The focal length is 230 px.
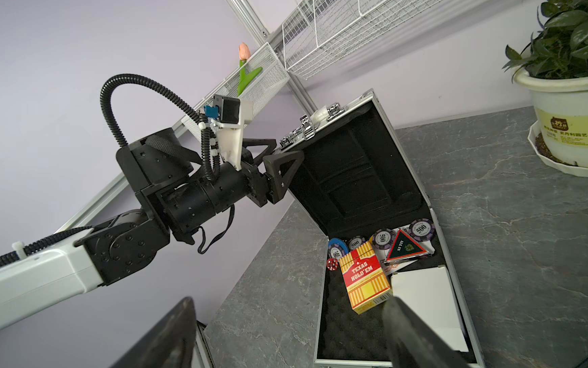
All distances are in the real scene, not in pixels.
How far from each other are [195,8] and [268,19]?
20.7cm

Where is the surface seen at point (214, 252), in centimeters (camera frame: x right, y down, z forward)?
(-23.4, 18.8, 66.2)

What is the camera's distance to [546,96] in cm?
29.0

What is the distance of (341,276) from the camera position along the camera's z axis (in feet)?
1.28

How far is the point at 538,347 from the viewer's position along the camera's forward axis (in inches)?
9.43

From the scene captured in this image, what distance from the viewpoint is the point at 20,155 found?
450mm

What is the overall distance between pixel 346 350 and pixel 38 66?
76.9 centimetres

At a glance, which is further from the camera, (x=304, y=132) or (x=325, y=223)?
(x=325, y=223)

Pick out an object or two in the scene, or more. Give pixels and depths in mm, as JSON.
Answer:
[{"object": "small silver case", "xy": [348, 168], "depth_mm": 349}]

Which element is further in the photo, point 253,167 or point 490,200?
point 490,200

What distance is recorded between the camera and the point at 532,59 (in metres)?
0.28

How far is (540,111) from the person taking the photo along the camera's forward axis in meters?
0.32

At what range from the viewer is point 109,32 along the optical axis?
20.68 inches

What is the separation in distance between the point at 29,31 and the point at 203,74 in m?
0.34

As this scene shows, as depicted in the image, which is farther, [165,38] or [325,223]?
[165,38]

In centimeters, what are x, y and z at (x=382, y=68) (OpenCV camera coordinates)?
(22.3, -27.1, 57.9)

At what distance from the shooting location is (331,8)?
0.53 m

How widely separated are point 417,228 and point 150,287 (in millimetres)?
629
